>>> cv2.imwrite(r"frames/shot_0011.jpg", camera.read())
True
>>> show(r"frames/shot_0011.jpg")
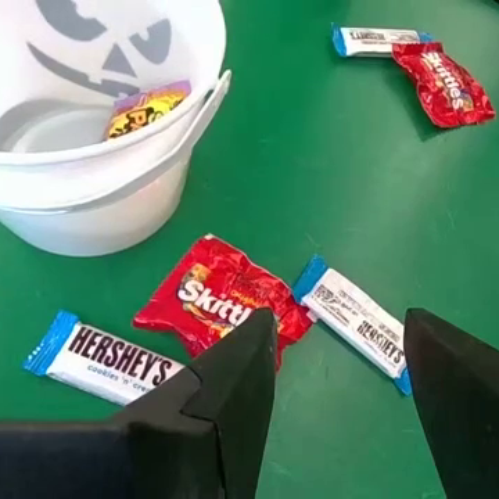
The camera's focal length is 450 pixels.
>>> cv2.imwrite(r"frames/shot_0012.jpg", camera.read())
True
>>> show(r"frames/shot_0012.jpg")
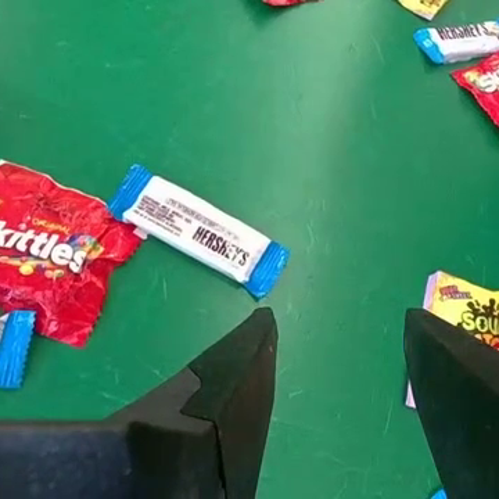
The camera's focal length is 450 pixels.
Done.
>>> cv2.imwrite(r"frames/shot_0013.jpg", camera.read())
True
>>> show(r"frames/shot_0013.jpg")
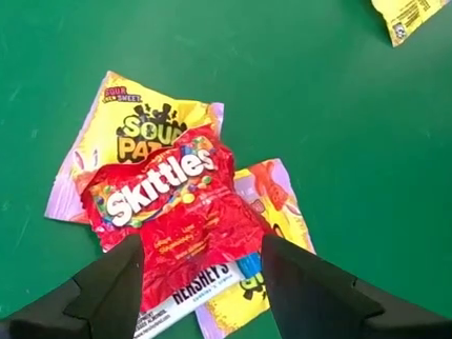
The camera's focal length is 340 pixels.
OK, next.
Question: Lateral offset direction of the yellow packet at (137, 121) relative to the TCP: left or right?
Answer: Left.

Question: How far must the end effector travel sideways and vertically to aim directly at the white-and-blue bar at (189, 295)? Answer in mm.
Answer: 4 mm to the left, 47 mm down.

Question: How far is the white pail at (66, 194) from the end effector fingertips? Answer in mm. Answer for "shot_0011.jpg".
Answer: 125 mm.

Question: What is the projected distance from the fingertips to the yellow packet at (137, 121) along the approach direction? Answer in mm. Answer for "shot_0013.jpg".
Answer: 76 mm.

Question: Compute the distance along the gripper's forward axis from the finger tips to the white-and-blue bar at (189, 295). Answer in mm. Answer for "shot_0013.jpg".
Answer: 40 mm.

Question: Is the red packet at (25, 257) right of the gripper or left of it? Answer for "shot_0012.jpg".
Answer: Left.

